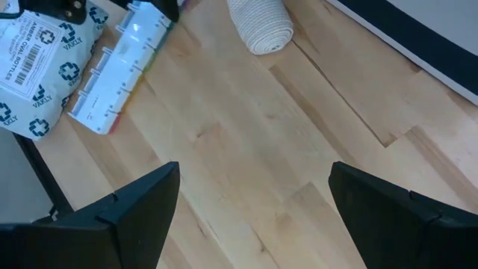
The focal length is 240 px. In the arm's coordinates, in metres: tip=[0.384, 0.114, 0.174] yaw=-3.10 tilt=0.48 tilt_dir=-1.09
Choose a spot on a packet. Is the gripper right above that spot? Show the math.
Packet: pixel (30, 68)
Where the gripper would land: (281, 162)
Gap right in the image ≈ -0.305 m
Gap up in the image ≈ 0.117 m
Image right, in the arm's axes = (cos(yaw), sin(yaw)) = (cos(-3.10), sin(-3.10)) = (-0.999, -0.042)
Image up, in the arm's axes = (-sin(yaw), cos(yaw)) = (0.042, -0.999)
Move = gap right × image right + gap up × image up = -0.305 × (-0.999, -0.042) + 0.117 × (0.042, -0.999) = (0.310, -0.104) m
New position = tip + move = (0.384, 0.114) + (0.310, -0.104) = (0.694, 0.010) m
Length of the move = √(0.310² + (-0.104)²) = 0.327 m
Lined up (within 0.02 m)? 0.327 ≥ 0.02, so no
